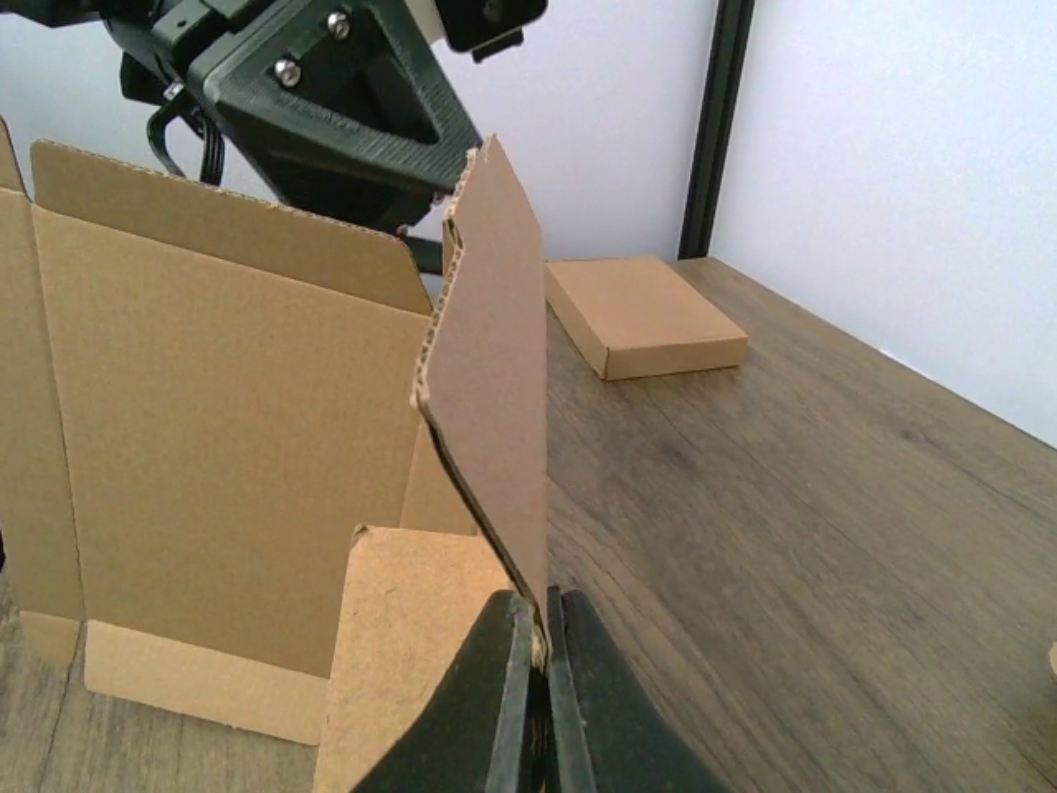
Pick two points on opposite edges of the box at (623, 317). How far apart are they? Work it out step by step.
True size ≈ 15.0 cm
Edge pixels: (560, 321), (720, 313)
Size in the image = sqrt((720 - 560)^2 + (321 - 313)^2) = 160 px
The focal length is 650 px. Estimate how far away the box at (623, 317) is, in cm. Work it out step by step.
Depth = focal length * true size / size in the image = 650 * 15.0 / 160 = 60.9 cm
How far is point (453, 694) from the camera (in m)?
0.064
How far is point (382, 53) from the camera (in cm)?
19.6
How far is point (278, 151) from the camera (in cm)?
19.1
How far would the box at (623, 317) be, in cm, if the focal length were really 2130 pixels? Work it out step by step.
Depth = focal length * true size / size in the image = 2130 * 15.0 / 160 = 199.7 cm
